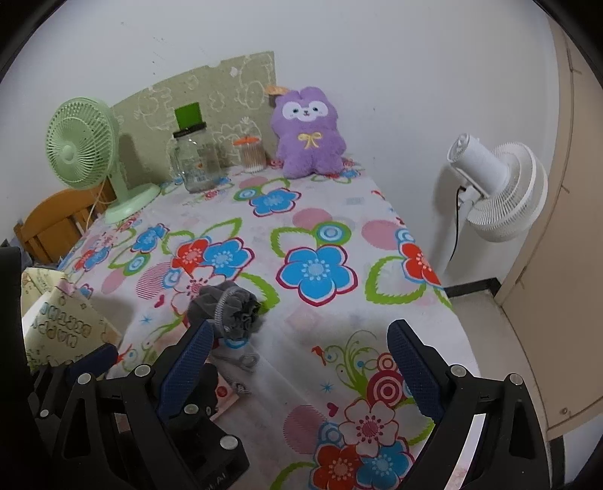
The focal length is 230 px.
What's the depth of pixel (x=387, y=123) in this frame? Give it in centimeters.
48.6 cm
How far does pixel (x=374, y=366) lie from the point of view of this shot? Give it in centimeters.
15.5 cm
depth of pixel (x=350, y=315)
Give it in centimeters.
19.3 cm
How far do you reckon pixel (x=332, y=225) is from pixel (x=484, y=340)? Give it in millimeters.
1062 mm
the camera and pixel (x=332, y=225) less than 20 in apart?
yes
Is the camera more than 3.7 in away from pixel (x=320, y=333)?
yes
